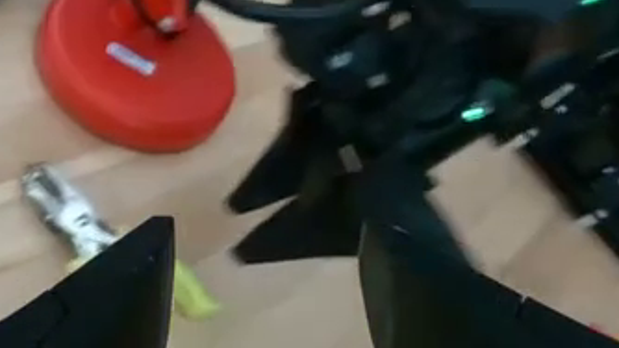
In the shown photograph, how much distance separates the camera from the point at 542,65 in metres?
0.27

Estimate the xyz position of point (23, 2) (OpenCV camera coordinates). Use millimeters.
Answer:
(-202, -121, 393)

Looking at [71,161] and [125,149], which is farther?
[125,149]

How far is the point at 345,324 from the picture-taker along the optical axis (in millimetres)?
425

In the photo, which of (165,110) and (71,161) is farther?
(165,110)

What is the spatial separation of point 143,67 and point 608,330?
0.50 metres

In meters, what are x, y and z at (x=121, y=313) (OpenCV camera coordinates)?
(-0.022, 0.016, 0.068)

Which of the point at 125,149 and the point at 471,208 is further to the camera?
the point at 471,208

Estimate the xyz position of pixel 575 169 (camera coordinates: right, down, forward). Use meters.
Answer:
(0.284, -0.007, 0.708)

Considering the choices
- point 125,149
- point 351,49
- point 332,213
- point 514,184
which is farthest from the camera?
point 514,184

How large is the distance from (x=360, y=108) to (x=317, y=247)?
0.07 m

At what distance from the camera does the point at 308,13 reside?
0.25 metres

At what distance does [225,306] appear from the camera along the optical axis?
1.223ft

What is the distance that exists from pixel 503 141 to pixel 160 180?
0.21m

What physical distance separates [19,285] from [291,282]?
0.596ft

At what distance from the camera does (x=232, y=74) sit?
44.7 centimetres

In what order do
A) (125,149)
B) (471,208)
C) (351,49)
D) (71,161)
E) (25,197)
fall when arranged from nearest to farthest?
(351,49)
(25,197)
(71,161)
(125,149)
(471,208)

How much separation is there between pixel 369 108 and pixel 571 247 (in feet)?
1.52

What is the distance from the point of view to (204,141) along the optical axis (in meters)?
0.43

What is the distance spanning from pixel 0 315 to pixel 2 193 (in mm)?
70

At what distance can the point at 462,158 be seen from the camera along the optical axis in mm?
632

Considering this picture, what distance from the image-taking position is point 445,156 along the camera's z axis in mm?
292

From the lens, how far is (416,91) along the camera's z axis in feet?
0.89
